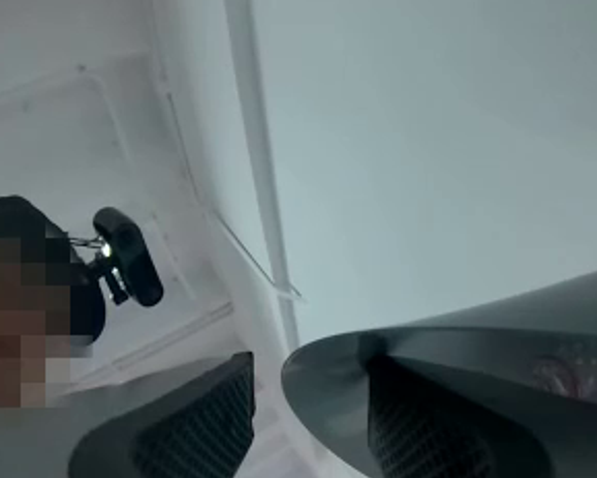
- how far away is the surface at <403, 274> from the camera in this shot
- Approximately 0.641 m.
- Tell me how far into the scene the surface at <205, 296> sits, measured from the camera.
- Looks like 2.797 m.
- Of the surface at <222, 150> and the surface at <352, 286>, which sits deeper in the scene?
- It's the surface at <222, 150>.
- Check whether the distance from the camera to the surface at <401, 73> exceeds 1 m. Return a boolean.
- False
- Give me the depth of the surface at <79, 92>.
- 1.284 m from the camera.
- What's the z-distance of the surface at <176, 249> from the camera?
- Maybe 2.336 m.
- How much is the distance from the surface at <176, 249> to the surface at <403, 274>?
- 2.055 m or so.
